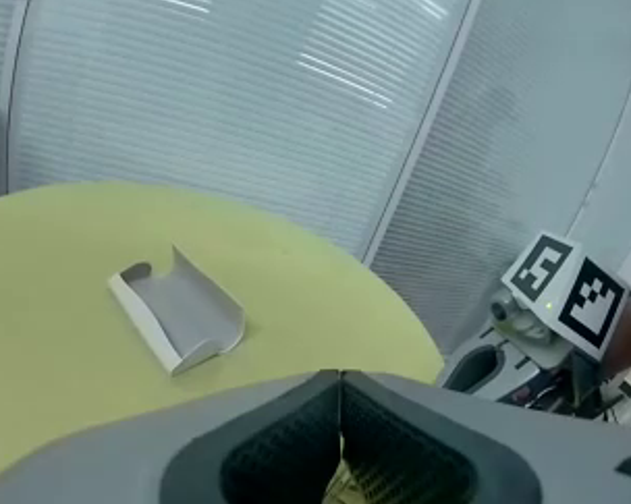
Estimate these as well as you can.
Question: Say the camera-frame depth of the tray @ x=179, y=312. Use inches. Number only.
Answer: 14.7

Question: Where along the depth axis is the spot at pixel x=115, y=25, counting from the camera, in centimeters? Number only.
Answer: 53.6

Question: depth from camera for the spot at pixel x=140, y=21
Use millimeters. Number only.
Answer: 546

